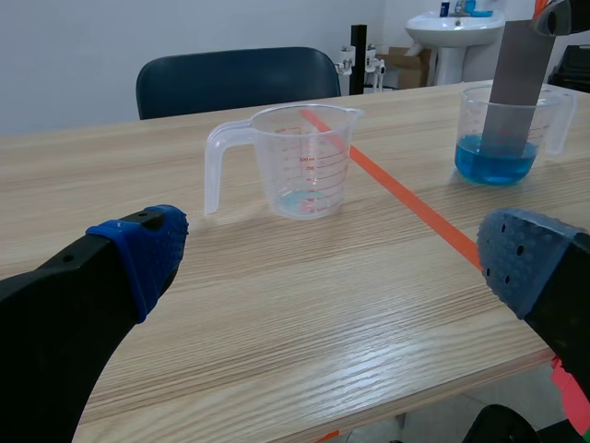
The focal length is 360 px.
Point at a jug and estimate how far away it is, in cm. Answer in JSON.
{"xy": [301, 140], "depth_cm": 27.5}
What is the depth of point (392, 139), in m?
0.51
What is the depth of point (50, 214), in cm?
35.8
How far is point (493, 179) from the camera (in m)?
0.37
